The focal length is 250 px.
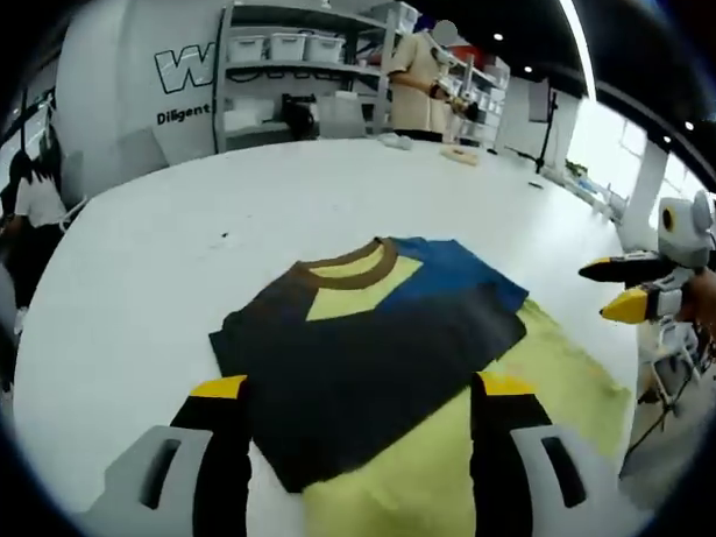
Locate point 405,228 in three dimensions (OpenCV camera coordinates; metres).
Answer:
(0.075, -0.062, 0.379)

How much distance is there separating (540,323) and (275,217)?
40.8 cm

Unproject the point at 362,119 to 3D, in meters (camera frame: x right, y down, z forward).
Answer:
(0.035, -1.276, 1.847)

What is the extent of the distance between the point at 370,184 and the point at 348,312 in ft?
1.220

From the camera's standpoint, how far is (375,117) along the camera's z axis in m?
2.145

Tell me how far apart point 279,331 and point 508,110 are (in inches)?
210.53

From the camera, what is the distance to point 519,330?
227mm

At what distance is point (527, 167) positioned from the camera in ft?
4.598

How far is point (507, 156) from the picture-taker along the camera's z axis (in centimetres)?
152.4

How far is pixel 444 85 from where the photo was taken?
966 millimetres

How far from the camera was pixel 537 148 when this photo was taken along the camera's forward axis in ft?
10.603

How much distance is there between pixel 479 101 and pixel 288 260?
4.214 m

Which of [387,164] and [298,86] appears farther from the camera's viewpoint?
[298,86]

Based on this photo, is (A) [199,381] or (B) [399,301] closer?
(A) [199,381]

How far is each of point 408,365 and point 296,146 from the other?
2.725 feet

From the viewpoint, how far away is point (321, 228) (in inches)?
13.91

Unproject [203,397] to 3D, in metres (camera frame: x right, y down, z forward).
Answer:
(-0.062, 0.051, 0.074)

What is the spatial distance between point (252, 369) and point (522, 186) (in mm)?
1069

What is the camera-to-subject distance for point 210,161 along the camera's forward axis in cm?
63.2

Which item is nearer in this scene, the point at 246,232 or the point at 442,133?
the point at 246,232

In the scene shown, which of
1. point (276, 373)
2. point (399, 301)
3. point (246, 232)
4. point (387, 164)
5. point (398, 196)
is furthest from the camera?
point (387, 164)

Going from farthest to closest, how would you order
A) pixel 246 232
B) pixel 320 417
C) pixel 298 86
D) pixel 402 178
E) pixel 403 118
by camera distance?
pixel 298 86 > pixel 403 118 > pixel 402 178 > pixel 246 232 > pixel 320 417

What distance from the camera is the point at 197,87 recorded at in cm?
141.8
